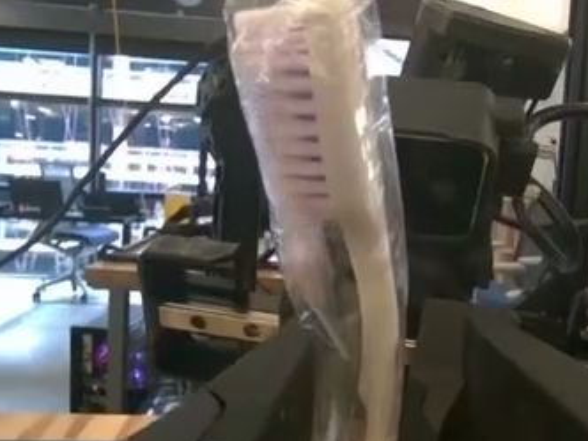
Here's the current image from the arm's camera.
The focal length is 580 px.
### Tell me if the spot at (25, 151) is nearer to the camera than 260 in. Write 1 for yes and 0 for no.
1

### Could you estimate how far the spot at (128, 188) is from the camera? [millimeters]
approx. 4379 mm

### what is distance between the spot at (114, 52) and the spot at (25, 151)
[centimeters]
approx. 100.1 cm

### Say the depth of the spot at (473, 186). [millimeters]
approx. 184 mm

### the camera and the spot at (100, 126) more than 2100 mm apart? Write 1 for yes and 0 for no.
1

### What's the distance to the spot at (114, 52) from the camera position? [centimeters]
approx. 447.4 cm

